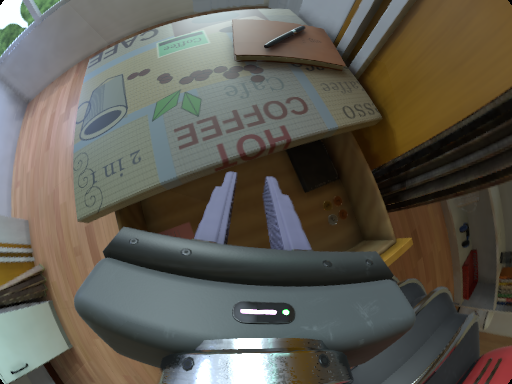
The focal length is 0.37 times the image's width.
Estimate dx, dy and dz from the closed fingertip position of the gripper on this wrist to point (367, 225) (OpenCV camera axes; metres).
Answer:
(0.254, 0.082, 0.162)

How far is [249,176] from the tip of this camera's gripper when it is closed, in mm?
193

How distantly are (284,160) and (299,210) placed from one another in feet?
0.375

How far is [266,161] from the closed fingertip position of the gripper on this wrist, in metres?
0.212

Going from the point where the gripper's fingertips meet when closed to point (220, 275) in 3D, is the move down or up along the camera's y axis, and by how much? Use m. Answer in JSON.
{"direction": "down", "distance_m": 0.037}

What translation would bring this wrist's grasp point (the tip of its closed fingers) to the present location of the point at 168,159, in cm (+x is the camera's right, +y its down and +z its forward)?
(-10.5, -3.3, 1.6)

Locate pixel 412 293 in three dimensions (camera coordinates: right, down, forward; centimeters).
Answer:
(29.9, 19.4, 24.0)

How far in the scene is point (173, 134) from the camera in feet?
0.761

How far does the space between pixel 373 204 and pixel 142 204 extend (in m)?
0.481

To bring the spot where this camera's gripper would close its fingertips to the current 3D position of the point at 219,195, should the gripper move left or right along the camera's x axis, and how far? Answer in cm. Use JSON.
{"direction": "left", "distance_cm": 2.1}

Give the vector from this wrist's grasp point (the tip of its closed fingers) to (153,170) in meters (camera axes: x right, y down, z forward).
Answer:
(-0.125, -0.019, 0.011)

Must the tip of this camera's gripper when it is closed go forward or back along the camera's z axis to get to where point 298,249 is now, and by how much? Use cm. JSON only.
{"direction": "back", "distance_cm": 11.2}

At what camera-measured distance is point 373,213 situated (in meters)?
0.341

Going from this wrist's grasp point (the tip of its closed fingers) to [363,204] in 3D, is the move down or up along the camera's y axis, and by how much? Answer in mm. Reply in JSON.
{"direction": "down", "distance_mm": 35}

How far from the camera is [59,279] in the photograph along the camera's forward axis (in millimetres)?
567

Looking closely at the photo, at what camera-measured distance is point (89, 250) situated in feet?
2.109

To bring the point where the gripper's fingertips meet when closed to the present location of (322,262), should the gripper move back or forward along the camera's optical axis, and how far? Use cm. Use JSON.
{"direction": "back", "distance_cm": 13.4}

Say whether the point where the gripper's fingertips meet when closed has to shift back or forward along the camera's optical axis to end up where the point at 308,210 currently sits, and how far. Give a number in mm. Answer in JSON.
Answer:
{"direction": "forward", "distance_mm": 189}

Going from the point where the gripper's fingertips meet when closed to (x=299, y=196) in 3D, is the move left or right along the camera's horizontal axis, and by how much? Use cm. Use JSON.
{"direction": "right", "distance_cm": 9.9}
